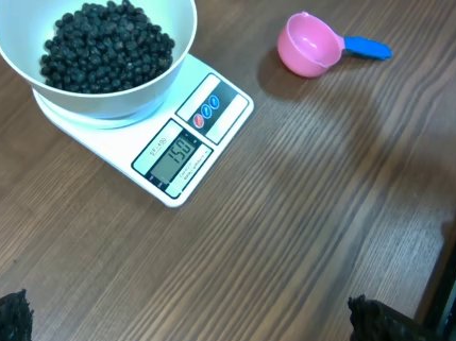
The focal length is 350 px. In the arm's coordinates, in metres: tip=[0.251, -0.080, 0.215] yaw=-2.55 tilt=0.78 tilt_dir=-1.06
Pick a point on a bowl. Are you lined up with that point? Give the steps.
Bowl: pixel (23, 19)
Spot straight below the gripper: (177, 309)
Offset right in the picture ≈ -0.148 m
Offset up in the picture ≈ 0.245 m
Picture right, in the arm's axes = (cos(yaw), sin(yaw)) = (cos(-2.55), sin(-2.55)) = (-0.830, -0.558)
Picture up, in the arm's axes = (-sin(yaw), cos(yaw)) = (0.558, -0.830)
Move = offset right × picture right + offset up × picture up = -0.148 × (-0.830, -0.558) + 0.245 × (0.558, -0.830) = (0.260, -0.121) m
Target = tip + move = (0.251, -0.080) + (0.260, -0.121) = (0.511, -0.201) m
Length of the move = √(0.260² + (-0.121)²) = 0.287 m
Lined up (within 0.02 m)? 0.287 ≥ 0.02, so no
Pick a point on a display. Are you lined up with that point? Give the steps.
Display: pixel (180, 152)
Spot straight below the gripper: (177, 309)
Offset right in the picture ≈ -0.002 m
Offset up in the picture ≈ 0.147 m
Picture right, in the arm's axes = (cos(yaw), sin(yaw)) = (cos(-2.55), sin(-2.55)) = (-0.830, -0.558)
Picture up, in the arm's axes = (-sin(yaw), cos(yaw)) = (0.558, -0.830)
Move = offset right × picture right + offset up × picture up = -0.002 × (-0.830, -0.558) + 0.147 × (0.558, -0.830) = (0.084, -0.121) m
Target = tip + move = (0.251, -0.080) + (0.084, -0.121) = (0.335, -0.201) m
Length of the move = √(0.084² + (-0.121)²) = 0.147 m
Lined up (within 0.02 m)? 0.147 ≥ 0.02, so no
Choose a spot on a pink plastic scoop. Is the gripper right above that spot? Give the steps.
Pink plastic scoop: pixel (311, 46)
Spot straight below the gripper: (177, 309)
Offset right in the picture ≈ 0.148 m
Offset up in the picture ≈ 0.294 m
Picture right, in the arm's axes = (cos(yaw), sin(yaw)) = (cos(-2.55), sin(-2.55)) = (-0.830, -0.558)
Picture up, in the arm's axes = (-sin(yaw), cos(yaw)) = (0.558, -0.830)
Move = offset right × picture right + offset up × picture up = 0.148 × (-0.830, -0.558) + 0.294 × (0.558, -0.830) = (0.041, -0.327) m
Target = tip + move = (0.251, -0.080) + (0.041, -0.327) = (0.292, -0.407) m
Length of the move = √(0.041² + (-0.327)²) = 0.330 m
Lined up (within 0.02 m)? 0.330 ≥ 0.02, so no
